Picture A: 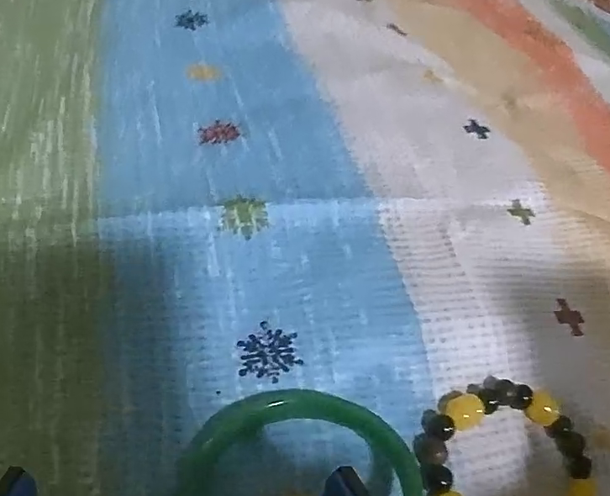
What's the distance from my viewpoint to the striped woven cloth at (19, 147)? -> 0.207 m
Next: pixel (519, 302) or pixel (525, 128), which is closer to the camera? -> pixel (519, 302)
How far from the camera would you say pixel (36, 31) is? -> 0.269 m
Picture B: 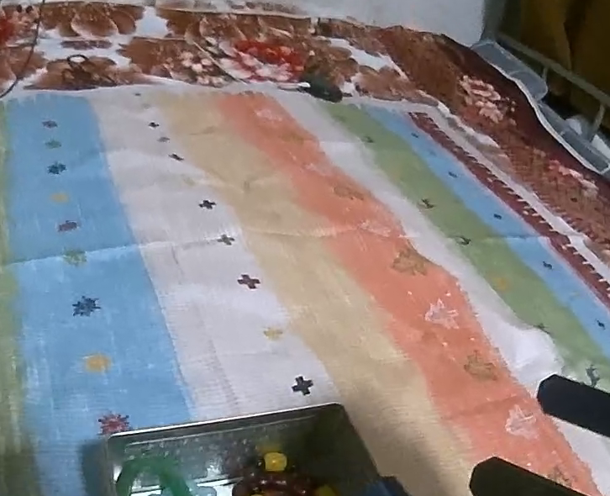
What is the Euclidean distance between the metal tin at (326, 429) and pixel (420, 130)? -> 0.753 m
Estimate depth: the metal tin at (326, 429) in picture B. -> 0.295 m
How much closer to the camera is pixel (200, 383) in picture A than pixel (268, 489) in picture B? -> 0.125 m
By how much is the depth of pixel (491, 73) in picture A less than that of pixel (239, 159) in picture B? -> 0.291 m
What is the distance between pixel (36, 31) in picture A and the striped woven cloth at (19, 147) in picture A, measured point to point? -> 0.113 m
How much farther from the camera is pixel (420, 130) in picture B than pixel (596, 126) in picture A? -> 0.588 m
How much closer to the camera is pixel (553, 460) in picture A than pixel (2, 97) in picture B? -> 0.477 m
